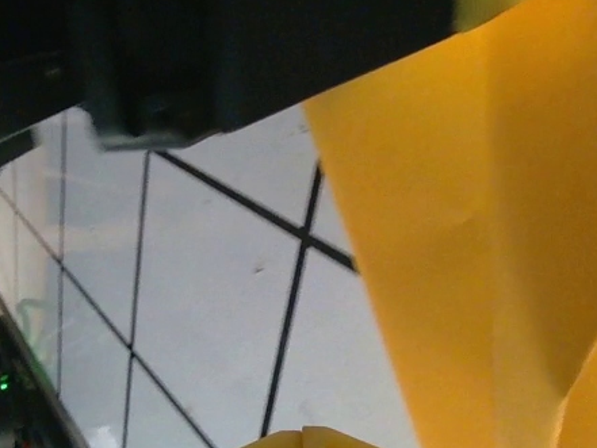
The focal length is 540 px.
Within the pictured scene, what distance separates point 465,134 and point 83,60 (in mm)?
74

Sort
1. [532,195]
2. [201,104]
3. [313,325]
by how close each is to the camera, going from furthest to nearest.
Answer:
[313,325]
[532,195]
[201,104]

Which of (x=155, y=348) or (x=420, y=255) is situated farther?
(x=155, y=348)

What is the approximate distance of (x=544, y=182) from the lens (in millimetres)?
101

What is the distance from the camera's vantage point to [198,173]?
19.3 centimetres

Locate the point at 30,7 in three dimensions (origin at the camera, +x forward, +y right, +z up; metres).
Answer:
(0.069, -0.034, 0.028)

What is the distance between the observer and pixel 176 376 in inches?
8.64

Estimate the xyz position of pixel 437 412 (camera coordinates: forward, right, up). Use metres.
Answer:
(0.122, 0.033, -0.044)

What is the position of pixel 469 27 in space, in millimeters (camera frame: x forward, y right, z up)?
(74, 23, 26)

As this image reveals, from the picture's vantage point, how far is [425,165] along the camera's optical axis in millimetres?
121

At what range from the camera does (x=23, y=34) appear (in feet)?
0.233

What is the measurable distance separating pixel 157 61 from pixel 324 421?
0.369 ft

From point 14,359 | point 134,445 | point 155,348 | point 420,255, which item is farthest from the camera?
point 14,359

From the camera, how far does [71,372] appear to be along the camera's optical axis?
12.88 inches

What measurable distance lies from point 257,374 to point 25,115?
12.4 centimetres

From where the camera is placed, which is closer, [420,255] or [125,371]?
[420,255]

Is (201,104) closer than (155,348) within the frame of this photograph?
Yes

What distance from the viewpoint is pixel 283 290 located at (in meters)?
0.162

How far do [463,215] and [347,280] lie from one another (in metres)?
0.038

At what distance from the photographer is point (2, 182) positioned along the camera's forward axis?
1.350 ft

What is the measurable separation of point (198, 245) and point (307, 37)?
13.4cm

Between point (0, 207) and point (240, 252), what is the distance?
0.327 metres

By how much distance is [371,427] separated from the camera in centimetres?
13.9
